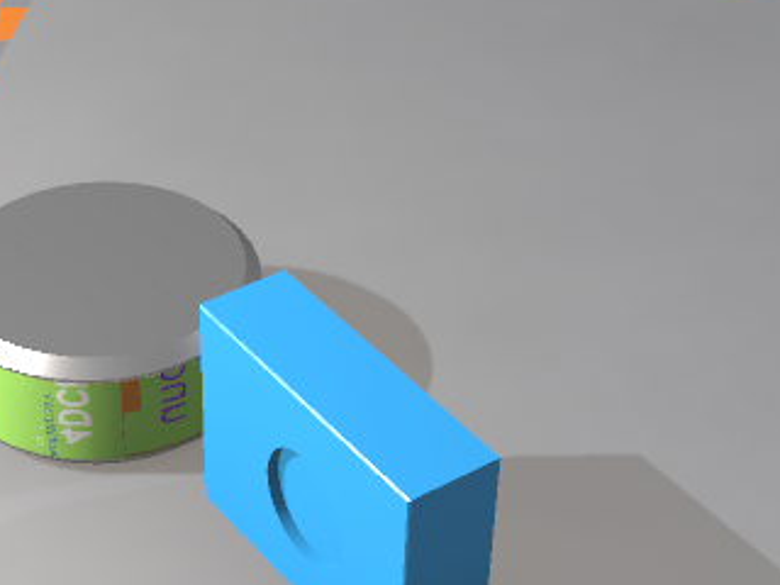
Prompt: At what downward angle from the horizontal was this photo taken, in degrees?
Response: 37°

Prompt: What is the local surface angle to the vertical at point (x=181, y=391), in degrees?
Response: 0°

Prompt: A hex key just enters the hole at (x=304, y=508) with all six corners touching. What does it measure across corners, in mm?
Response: 30 mm

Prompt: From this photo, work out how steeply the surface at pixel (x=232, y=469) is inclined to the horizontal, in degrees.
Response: 90°

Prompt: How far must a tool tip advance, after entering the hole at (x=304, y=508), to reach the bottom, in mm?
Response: 3 mm

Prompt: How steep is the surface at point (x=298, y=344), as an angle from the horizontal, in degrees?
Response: 0°

